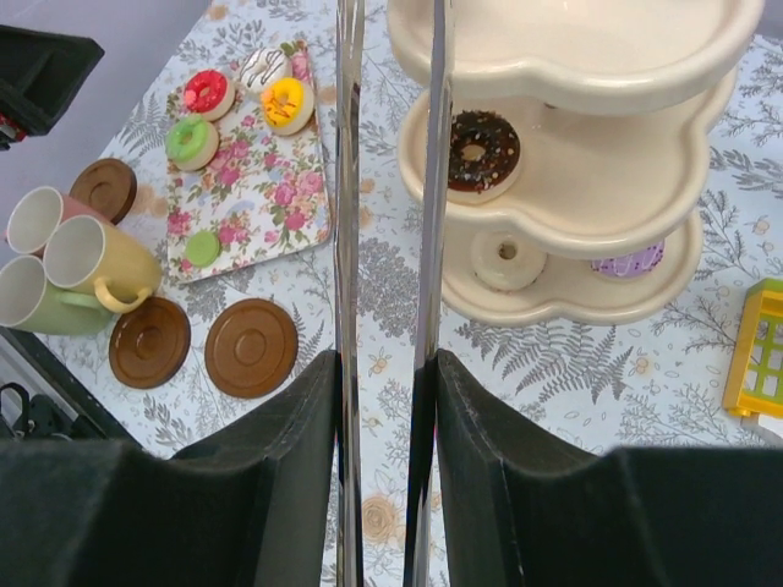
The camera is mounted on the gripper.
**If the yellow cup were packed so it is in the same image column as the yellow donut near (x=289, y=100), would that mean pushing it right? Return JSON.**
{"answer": "yes"}

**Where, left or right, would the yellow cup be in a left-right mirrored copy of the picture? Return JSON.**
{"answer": "right"}

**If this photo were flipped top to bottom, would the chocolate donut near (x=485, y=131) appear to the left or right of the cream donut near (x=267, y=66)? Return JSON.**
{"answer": "right"}

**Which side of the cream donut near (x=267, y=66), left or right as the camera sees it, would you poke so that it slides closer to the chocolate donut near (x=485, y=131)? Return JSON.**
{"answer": "left"}

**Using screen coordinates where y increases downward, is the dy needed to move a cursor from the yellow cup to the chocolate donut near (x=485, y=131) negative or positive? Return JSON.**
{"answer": "negative"}

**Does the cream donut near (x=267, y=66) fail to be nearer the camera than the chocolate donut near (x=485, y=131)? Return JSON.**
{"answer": "yes"}

